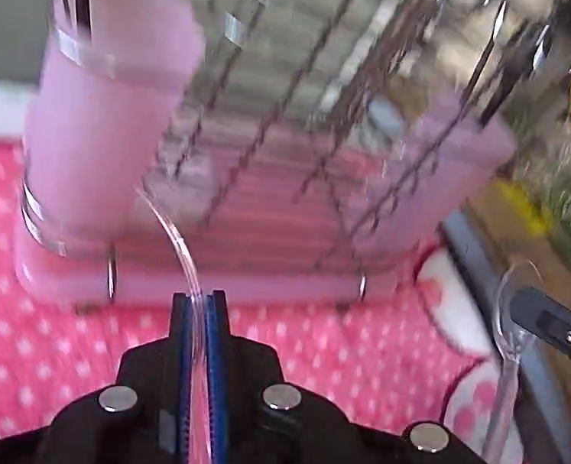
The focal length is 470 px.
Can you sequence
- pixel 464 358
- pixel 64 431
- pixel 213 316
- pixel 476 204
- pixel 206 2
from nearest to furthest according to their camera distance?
pixel 64 431
pixel 213 316
pixel 464 358
pixel 476 204
pixel 206 2

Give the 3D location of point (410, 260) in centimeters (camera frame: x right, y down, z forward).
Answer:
(11.8, 2.8, 43.5)

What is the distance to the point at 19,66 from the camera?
88.6cm

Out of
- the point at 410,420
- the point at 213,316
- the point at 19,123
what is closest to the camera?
the point at 213,316

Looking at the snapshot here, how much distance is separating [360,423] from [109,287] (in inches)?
7.41

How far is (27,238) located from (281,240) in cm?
16.2

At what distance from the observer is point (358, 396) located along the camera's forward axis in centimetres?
31.4

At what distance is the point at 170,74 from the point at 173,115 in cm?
3.3

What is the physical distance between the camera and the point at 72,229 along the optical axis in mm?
216

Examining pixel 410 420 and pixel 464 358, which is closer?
pixel 410 420

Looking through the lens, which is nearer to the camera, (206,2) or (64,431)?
(64,431)

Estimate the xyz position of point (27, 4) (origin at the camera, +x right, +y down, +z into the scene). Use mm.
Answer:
(-512, -464, 772)

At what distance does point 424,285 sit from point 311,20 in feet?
2.92

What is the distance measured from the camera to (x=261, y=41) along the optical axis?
1.10 metres

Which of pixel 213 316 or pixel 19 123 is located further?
pixel 19 123

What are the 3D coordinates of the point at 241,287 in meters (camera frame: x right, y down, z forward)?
(-0.026, 0.033, 0.284)

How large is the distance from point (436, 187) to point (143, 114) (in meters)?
0.19

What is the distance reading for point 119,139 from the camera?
0.583 feet

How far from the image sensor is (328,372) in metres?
0.32

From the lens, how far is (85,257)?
9.15 inches

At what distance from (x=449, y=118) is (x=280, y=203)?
0.442ft

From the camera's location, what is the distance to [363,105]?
0.67 metres

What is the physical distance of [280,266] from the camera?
0.30 metres
